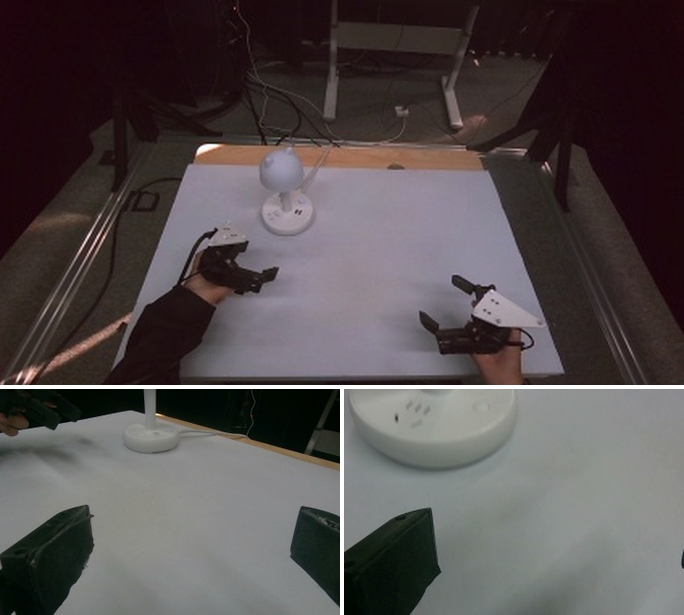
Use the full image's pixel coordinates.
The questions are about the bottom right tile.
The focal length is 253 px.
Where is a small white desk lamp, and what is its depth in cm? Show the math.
Position in the image: (433, 416)
Edge pixels: (354, 419), (516, 419)
Apparent size = 516 - 354 = 162 px
Actual size: about 10.8 cm
Distance = focal length * actual size / apparent size = 253 * 10.8 / 162 = 16.9 cm
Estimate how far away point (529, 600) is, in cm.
14.5
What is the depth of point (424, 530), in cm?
8.3
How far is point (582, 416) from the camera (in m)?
0.237
